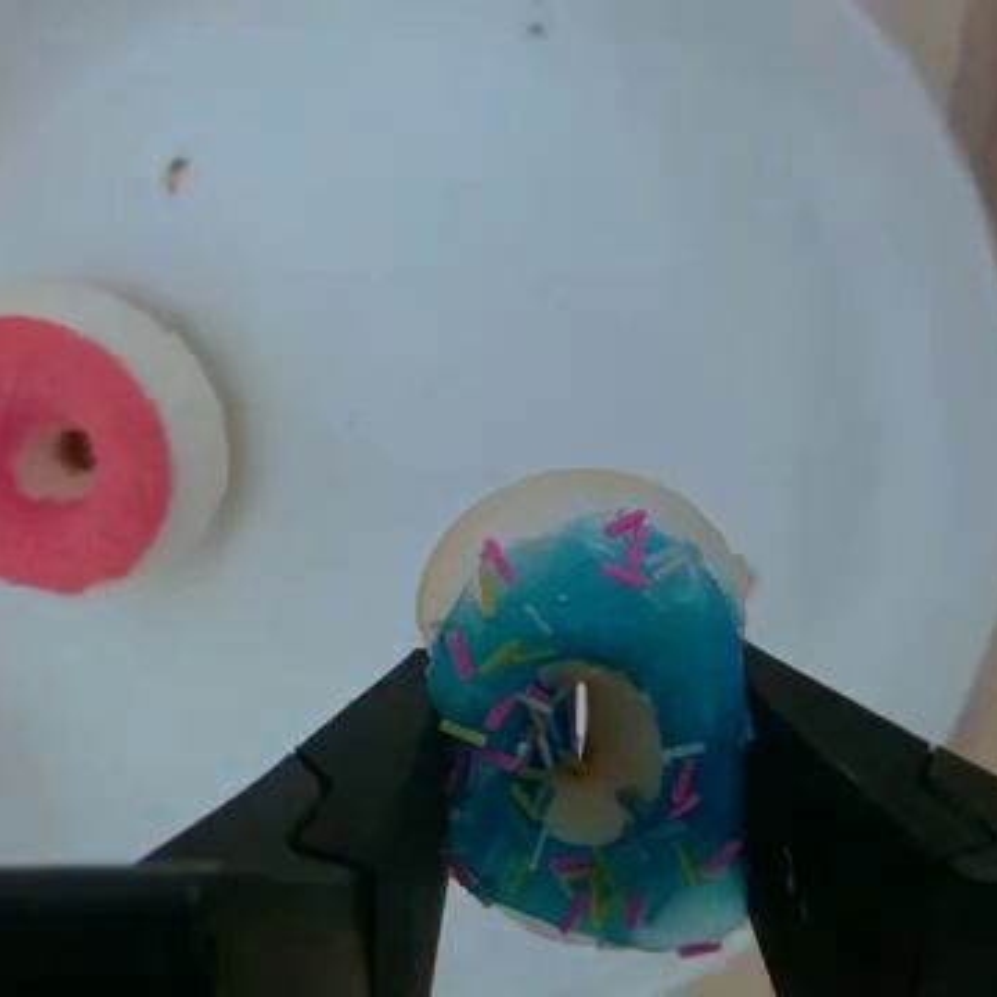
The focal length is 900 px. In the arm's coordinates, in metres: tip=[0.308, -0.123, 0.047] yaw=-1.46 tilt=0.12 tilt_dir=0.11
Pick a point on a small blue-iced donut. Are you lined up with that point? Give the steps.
Small blue-iced donut: at (591, 740)
Going straight down, the gripper lands at: (571, 663)
Error right in the picture ≈ 0.000 m
Error up in the picture ≈ 0.001 m
Picture right, in the arm's axes = (cos(yaw), sin(yaw)) = (cos(-1.46), sin(-1.46)) = (0.111, -0.994)
Picture up, in the arm's axes = (-sin(yaw), cos(yaw)) = (0.994, 0.111)
Move = error right * picture right + error up * picture up = 0.000 * (0.111, -0.994) + 0.001 * (0.994, 0.111) = (0.001, 0.000) m
New position = tip + move = (0.308, -0.123) + (0.001, 0.000) = (0.309, -0.123) m
Distance to move = sqrt(0.001^2 + 0.000^2) = 0.001 m
Lined up (within 0.02 m)? 0.001 < 0.02, so yes
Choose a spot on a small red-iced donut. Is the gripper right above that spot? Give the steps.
Small red-iced donut: at (70, 447)
Going straight down, the gripper lands at: (571, 663)
Error right in the picture ≈ -0.077 m
Error up in the picture ≈ 0.022 m
Picture right, in the arm's axes = (cos(yaw), sin(yaw)) = (cos(-1.46), sin(-1.46)) = (0.111, -0.994)
Picture up, in the arm's axes = (-sin(yaw), cos(yaw)) = (0.994, 0.111)
Move = error right * picture right + error up * picture up = -0.077 * (0.111, -0.994) + 0.022 * (0.994, 0.111) = (0.013, 0.079) m
New position = tip + move = (0.308, -0.123) + (0.013, 0.079) = (0.321, -0.044) m
Distance to move = sqrt(0.013^2 + 0.079^2) = 0.080 m
Lined up (within 0.02 m)? 0.080 >= 0.02, so no
